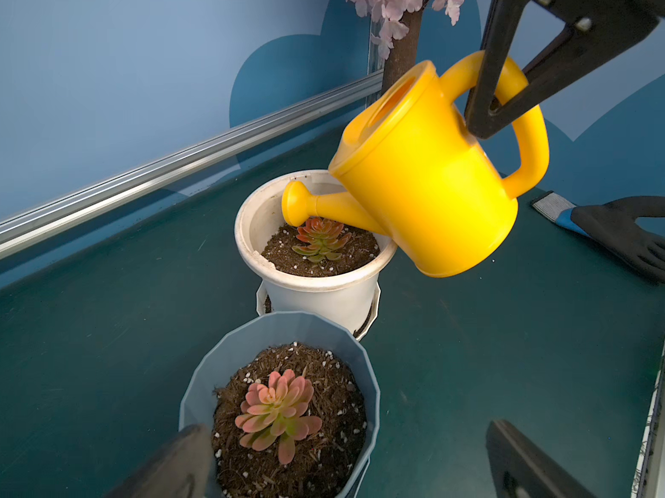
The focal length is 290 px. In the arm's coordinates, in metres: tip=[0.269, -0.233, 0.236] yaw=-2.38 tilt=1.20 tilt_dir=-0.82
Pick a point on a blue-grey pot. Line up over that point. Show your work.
Blue-grey pot: at (276, 329)
Where the gripper would land: (343, 480)
Gap right in the picture: about -0.060 m
Gap up in the picture: about 0.100 m
Picture right, in the arm's axes = (cos(yaw), sin(yaw)) = (cos(-2.38), sin(-2.38)) = (-0.724, -0.690)
Picture up, in the arm's axes = (-sin(yaw), cos(yaw)) = (0.690, -0.724)
Move = gap right * picture right + gap up * picture up = -0.060 * (-0.724, -0.690) + 0.100 * (0.690, -0.724) = (0.112, -0.031) m
Target = tip + move = (0.269, -0.233) + (0.112, -0.031) = (0.381, -0.264) m
Distance to move = sqrt(0.112^2 + (-0.031)^2) = 0.116 m
Lined up to begin with (within 0.02 m)? 0.116 >= 0.02, so no
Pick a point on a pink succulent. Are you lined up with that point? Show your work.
Pink succulent: at (273, 406)
Where the gripper would land: (343, 480)
Gap right in the picture: about -0.053 m
Gap up in the picture: about 0.041 m
Picture right, in the arm's axes = (cos(yaw), sin(yaw)) = (cos(-2.38), sin(-2.38)) = (-0.724, -0.690)
Picture up, in the arm's axes = (-sin(yaw), cos(yaw)) = (0.690, -0.724)
Move = gap right * picture right + gap up * picture up = -0.053 * (-0.724, -0.690) + 0.041 * (0.690, -0.724) = (0.067, 0.007) m
Target = tip + move = (0.269, -0.233) + (0.067, 0.007) = (0.336, -0.226) m
Distance to move = sqrt(0.067^2 + 0.007^2) = 0.067 m
Lined up (within 0.02 m)? 0.067 >= 0.02, so no
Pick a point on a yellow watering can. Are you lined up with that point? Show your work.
Yellow watering can: at (429, 194)
Where the gripper would land: (343, 480)
Gap right in the picture: about 0.054 m
Gap up in the picture: about 0.129 m
Picture right, in the arm's axes = (cos(yaw), sin(yaw)) = (cos(-2.38), sin(-2.38)) = (-0.724, -0.690)
Picture up, in the arm's axes = (-sin(yaw), cos(yaw)) = (0.690, -0.724)
Move = gap right * picture right + gap up * picture up = 0.054 * (-0.724, -0.690) + 0.129 * (0.690, -0.724) = (0.050, -0.131) m
Target = tip + move = (0.269, -0.233) + (0.050, -0.131) = (0.319, -0.364) m
Distance to move = sqrt(0.050^2 + (-0.131)^2) = 0.140 m
Lined up (within 0.02 m)? 0.140 >= 0.02, so no
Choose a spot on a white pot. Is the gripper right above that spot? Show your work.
White pot: at (338, 297)
Where the gripper would land: (343, 480)
Gap right in the picture: about -0.006 m
Gap up in the picture: about 0.127 m
Picture right, in the arm's axes = (cos(yaw), sin(yaw)) = (cos(-2.38), sin(-2.38)) = (-0.724, -0.690)
Picture up, in the arm's axes = (-sin(yaw), cos(yaw)) = (0.690, -0.724)
Move = gap right * picture right + gap up * picture up = -0.006 * (-0.724, -0.690) + 0.127 * (0.690, -0.724) = (0.092, -0.088) m
Target = tip + move = (0.269, -0.233) + (0.092, -0.088) = (0.361, -0.321) m
Distance to move = sqrt(0.092^2 + (-0.088)^2) = 0.127 m
Lined up (within 0.02 m)? 0.127 >= 0.02, so no
